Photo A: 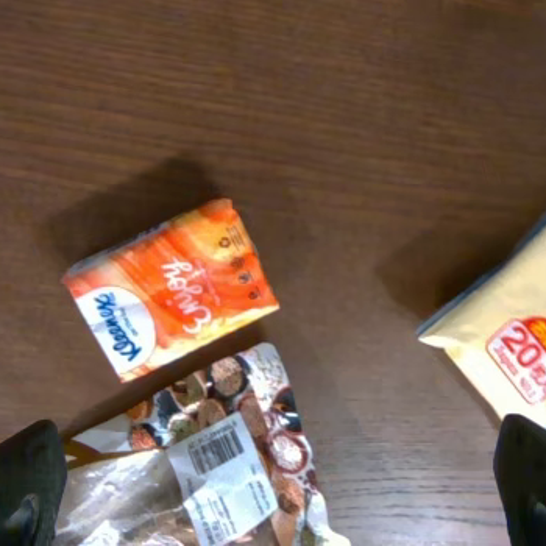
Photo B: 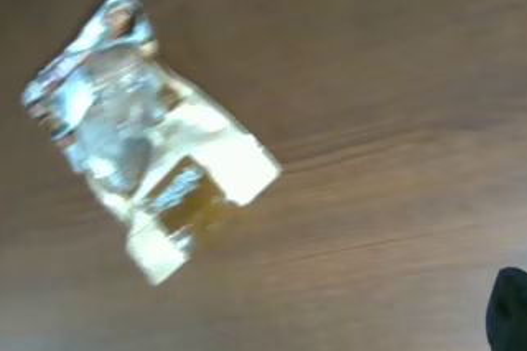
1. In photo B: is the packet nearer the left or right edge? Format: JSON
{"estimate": "left"}
